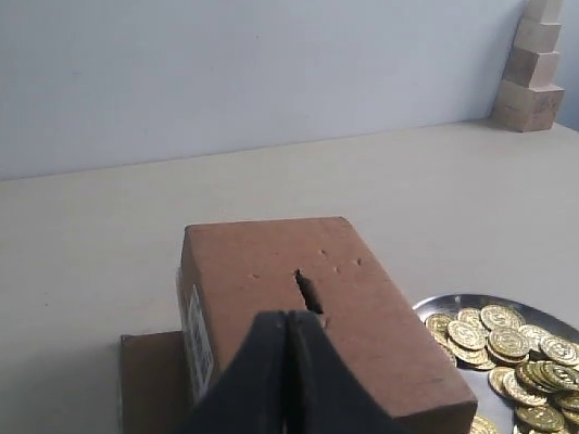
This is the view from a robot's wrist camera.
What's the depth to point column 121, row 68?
63.2cm

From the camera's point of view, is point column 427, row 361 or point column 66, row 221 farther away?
Point column 66, row 221

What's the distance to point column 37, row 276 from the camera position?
49.5cm

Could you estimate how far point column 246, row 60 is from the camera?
70.7cm

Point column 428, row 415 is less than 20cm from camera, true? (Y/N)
N

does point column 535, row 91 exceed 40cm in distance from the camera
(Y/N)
Y

